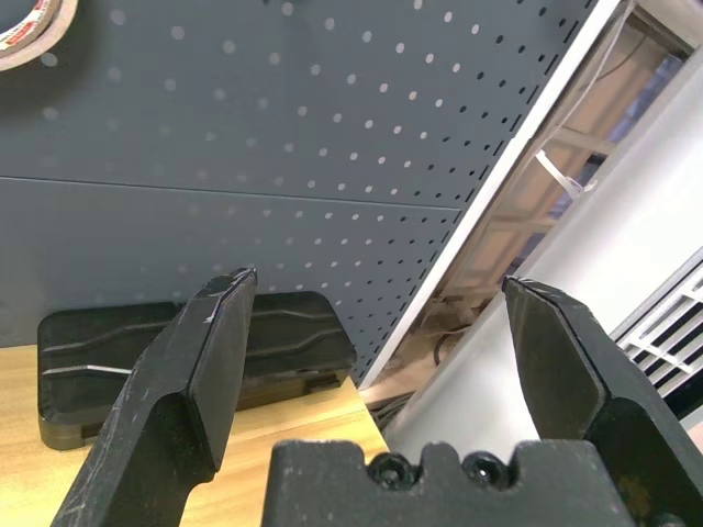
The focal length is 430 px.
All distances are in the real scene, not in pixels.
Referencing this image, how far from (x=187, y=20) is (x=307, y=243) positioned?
0.541 feet

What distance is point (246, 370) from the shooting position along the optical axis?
27.8 centimetres

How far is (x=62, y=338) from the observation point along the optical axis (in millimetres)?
250

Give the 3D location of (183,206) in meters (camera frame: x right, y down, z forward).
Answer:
(-0.098, -0.034, 0.263)

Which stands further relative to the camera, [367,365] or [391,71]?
[367,365]

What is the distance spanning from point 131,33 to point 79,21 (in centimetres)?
2.0

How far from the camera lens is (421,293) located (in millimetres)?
442

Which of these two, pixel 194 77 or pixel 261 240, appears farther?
pixel 261 240

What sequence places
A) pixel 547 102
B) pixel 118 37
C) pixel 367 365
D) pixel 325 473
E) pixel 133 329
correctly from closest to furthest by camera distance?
1. pixel 325 473
2. pixel 118 37
3. pixel 133 329
4. pixel 547 102
5. pixel 367 365

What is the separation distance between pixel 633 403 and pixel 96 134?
0.241 meters

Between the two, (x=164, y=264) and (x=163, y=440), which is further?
(x=164, y=264)

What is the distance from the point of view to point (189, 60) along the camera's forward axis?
216 mm

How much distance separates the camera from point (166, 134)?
0.232 m

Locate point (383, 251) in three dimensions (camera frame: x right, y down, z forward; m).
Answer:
(0.032, -0.009, 0.373)

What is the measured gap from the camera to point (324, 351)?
0.309 meters

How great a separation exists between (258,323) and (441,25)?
231mm

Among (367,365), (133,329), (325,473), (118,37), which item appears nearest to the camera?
(325,473)

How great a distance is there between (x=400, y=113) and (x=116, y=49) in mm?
173

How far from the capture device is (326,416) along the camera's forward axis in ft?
1.008

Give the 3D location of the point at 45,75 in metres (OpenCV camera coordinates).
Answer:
(-0.133, -0.083, 0.191)

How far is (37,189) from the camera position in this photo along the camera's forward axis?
21.9 centimetres

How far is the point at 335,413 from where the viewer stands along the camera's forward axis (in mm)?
312

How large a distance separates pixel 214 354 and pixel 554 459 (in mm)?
65
